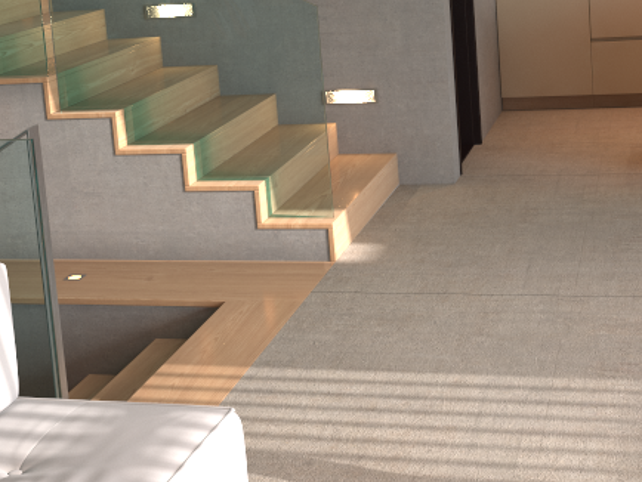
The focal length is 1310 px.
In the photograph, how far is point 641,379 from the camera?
427 cm

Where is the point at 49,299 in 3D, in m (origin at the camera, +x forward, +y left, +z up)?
(3.82, 0.79, -0.17)

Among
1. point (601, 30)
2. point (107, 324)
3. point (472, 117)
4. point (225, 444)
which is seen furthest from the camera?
point (601, 30)

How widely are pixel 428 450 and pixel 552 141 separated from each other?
169 inches

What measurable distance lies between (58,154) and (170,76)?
2.14 ft

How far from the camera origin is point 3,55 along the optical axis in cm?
598

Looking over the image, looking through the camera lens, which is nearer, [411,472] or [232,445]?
[232,445]

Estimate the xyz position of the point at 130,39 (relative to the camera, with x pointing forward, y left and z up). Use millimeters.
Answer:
(5798, 856, 906)

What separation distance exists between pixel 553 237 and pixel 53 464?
3351mm

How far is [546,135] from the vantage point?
26.3 ft

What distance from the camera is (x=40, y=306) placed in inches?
151

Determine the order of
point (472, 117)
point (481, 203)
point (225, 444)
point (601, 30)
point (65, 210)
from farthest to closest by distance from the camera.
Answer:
point (601, 30), point (472, 117), point (481, 203), point (65, 210), point (225, 444)

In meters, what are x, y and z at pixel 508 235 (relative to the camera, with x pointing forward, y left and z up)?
(5.95, -0.84, 0.03)

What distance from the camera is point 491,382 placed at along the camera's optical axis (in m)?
4.33

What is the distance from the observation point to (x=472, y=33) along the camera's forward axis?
7722 millimetres

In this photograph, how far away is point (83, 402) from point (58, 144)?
9.06 ft

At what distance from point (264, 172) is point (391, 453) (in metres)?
2.20

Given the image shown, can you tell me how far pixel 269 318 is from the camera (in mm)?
5082

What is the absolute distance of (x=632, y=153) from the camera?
7.38 m

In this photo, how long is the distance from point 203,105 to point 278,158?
1.36 ft

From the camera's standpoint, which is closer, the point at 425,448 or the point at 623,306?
the point at 425,448

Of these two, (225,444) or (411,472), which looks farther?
(411,472)

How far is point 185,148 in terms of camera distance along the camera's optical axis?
578cm
